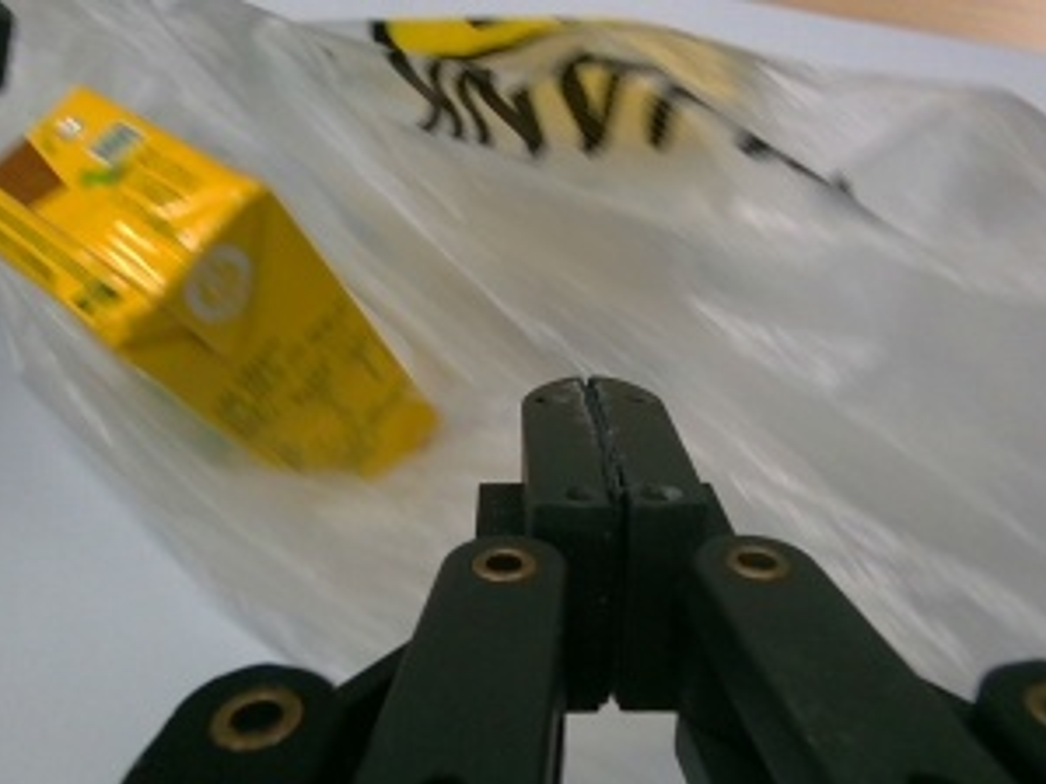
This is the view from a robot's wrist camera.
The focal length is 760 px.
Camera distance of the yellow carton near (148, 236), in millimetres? 136 mm
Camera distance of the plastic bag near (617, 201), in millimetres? 257 mm
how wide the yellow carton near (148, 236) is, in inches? 1.5 in
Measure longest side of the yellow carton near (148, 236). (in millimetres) 113 mm
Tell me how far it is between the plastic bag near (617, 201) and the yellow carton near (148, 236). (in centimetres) 16.0 cm
